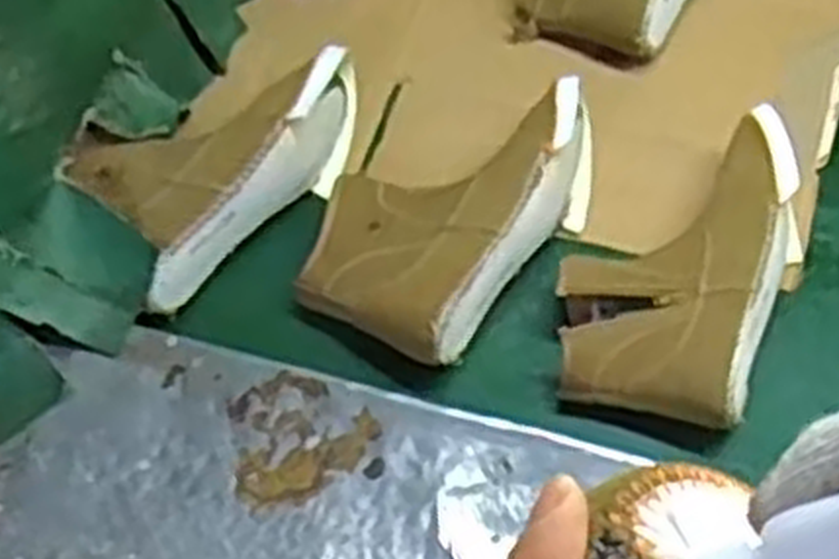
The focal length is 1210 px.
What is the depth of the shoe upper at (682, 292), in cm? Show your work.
Edge pixels: (739, 123), (737, 425)
Physical size ≈ 24.1 cm
Size in pixels = sqrt((739 - 737)^2 + (425 - 123)^2) = 302 px
Distance = focal length * physical size / size in pixels = 1210 * 24.1 / 302 = 96.6 cm
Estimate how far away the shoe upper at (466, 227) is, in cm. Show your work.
Edge pixels: (571, 78), (370, 338)
Physical size ≈ 26.8 cm
Size in pixels = sqrt((571 - 370)^2 + (338 - 78)^2) = 329 px
Distance = focal length * physical size / size in pixels = 1210 * 26.8 / 329 = 98.6 cm
